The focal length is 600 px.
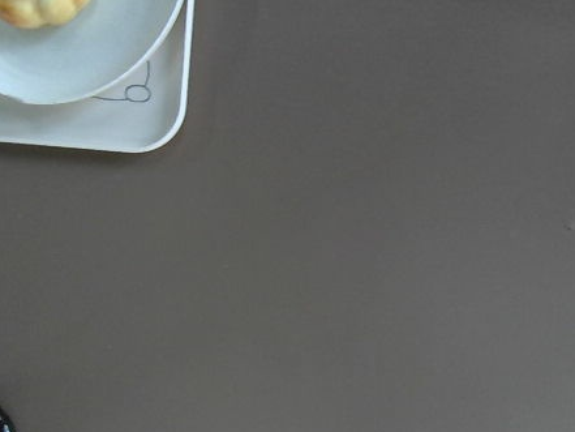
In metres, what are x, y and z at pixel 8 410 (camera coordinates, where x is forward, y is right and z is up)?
(0.449, -0.202, -0.141)

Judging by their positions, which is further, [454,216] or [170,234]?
[170,234]

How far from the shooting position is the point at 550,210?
1.234 ft

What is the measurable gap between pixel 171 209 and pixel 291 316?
0.112 m

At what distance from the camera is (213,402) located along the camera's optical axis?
417 millimetres

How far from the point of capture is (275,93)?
0.415 metres

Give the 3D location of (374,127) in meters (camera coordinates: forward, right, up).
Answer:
(0.400, 0.058, 0.059)

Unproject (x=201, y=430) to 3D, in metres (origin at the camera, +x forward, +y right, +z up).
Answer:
(0.418, -0.059, -0.148)

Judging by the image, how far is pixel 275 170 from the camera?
0.413m

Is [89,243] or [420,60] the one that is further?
[89,243]

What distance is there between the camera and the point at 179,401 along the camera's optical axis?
0.422m

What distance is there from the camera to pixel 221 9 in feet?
1.393

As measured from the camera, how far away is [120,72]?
0.415 meters

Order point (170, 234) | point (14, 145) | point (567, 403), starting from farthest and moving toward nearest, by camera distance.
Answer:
point (14, 145) > point (170, 234) > point (567, 403)

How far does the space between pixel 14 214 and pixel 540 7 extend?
390 millimetres

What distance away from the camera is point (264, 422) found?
409 millimetres

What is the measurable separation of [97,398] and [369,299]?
0.207 m

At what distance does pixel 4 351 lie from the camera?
451mm

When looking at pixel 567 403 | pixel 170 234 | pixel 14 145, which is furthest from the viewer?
pixel 14 145

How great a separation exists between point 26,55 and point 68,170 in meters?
0.087

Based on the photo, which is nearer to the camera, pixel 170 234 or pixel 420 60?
pixel 420 60

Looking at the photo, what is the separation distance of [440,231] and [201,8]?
22.4cm

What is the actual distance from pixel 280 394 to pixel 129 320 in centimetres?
11.9
